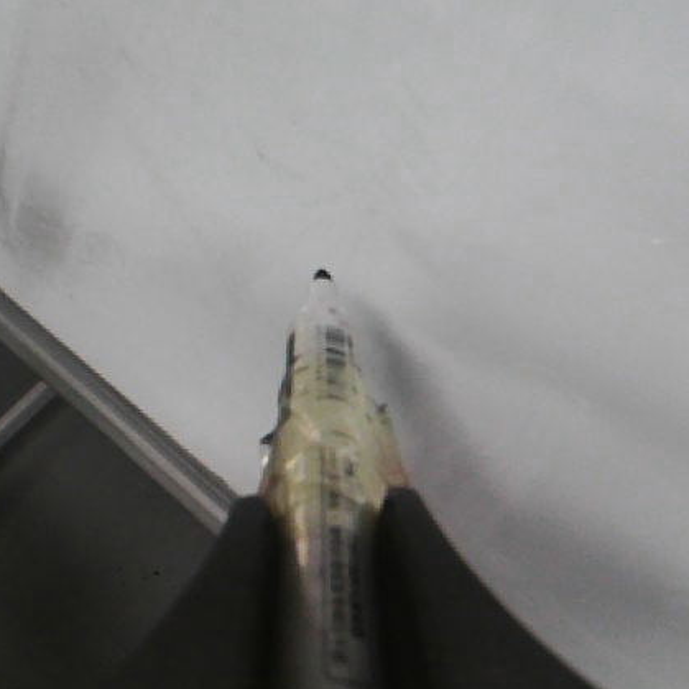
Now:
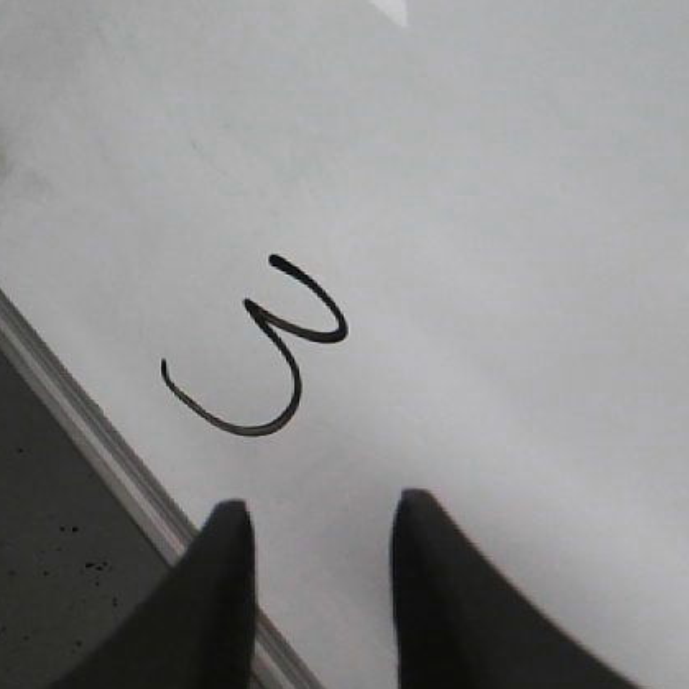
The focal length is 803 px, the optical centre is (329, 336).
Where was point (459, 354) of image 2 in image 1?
[664, 342]
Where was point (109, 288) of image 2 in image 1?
[204, 343]
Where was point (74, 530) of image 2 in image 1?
hidden
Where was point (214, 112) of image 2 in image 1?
[274, 110]
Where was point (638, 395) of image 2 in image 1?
out of view
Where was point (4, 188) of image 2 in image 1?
[69, 256]
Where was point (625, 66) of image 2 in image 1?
out of view
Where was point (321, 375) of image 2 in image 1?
[477, 400]
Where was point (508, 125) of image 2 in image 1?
[673, 17]
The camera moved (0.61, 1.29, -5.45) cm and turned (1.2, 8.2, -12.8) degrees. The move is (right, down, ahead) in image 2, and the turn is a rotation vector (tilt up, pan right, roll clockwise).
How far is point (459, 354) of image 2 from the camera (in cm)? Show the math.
Match in image 1: (664, 342)
Lens distortion: small
With the camera's turn undone = (664, 342) rotated by (-1.2, -8.2, 12.8) degrees = (526, 416)
Shift in x = 526 - 459 = 67 px
Pixels from centre = 526 - 329 = 197 px
Depth = (focal length * move right - pixels from centre * move ahead) / shift = (803 * 0.61 - 197 * (-5.45)) / 67 = (489.83 - (-1073.65)) / 67 = 1563.48 / 67 = 23.3 cm
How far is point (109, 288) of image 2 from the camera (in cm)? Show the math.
Match in image 1: (204, 343)
Lens distortion: small
With the camera's turn undone = (204, 343) rotated by (-1.2, -8.2, 12.8) degrees = (83, 318)
Shift in y = 318 - 288 = 30 px
Pixels from centre = 318 - 336 = -18 px
Depth = (focal length * move down - pixels from centre * move ahead) / shift = (803 * 1.29 - (-18) * (-5.45)) / 30 = (1035.87 - 98.1) / 30 = 937.77 / 30 = 31.3 cm
